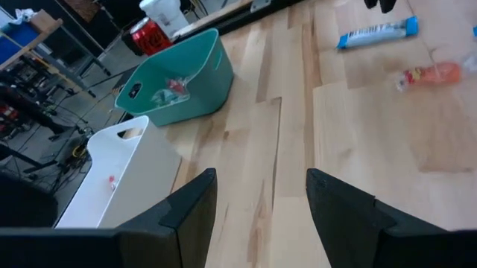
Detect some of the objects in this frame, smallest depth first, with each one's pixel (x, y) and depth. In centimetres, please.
- white plastic bin: [125, 179], 26.8 cm
- blue and white tube: [402, 29], 29.7 cm
- teal plastic bin: [202, 58], 46.4 cm
- red soda can: [146, 34], 52.6 cm

